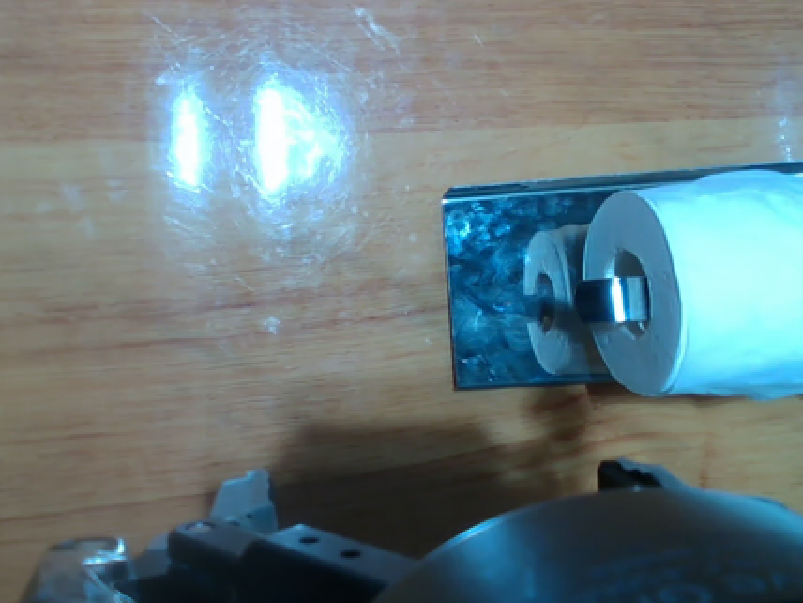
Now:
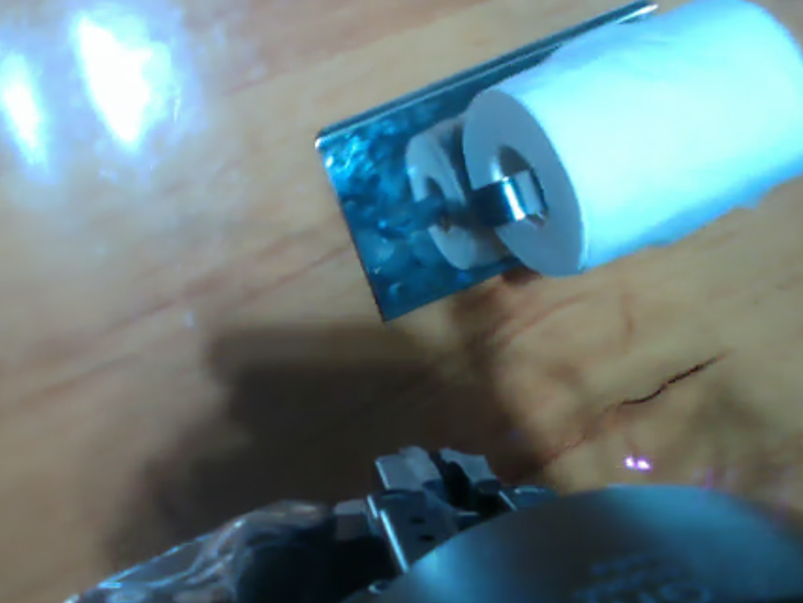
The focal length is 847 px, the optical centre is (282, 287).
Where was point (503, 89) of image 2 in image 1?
[638, 193]
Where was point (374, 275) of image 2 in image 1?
[459, 341]
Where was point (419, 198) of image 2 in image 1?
[528, 290]
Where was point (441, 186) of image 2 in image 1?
[553, 283]
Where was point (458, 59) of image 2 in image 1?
[604, 166]
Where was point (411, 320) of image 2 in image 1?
[483, 399]
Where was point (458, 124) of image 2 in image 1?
[585, 229]
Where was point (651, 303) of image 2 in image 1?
[732, 466]
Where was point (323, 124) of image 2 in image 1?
[454, 186]
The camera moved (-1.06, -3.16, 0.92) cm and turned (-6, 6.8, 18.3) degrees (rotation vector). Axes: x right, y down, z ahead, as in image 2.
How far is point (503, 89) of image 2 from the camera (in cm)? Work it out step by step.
In image 1: (638, 193)
Lens distortion: small
Corrected for the turn = (638, 193) rotated by (6, -6.8, -18.3) degrees = (473, 18)
Parallax in y = 18 - 89 = -71 px
Pixels from centre = 18 - 287 = -269 px
Depth = (focal length × move down - pixels from centre × move ahead) / parallax = (847 × (-3.16) - (-269) × 0.92) / (-71) = (-2676.52 - (-247.48)) / (-71) = -2429.04 / (-71) = 34.2 cm
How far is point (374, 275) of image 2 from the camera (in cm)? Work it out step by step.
In image 1: (459, 341)
Lens distortion: small
Corrected for the turn = (459, 341) rotated by (6, -6.8, -18.3) degrees = (352, 212)
Parallax in y = 212 - 275 = -63 px
Pixels from centre = 212 - 287 = -75 px
Depth = (focal length × move down - pixels from centre × move ahead) / parallax = (847 × (-3.16) - (-75) × 0.92) / (-63) = (-2676.52 - (-69)) / (-63) = -2607.52 / (-63) = 41.4 cm
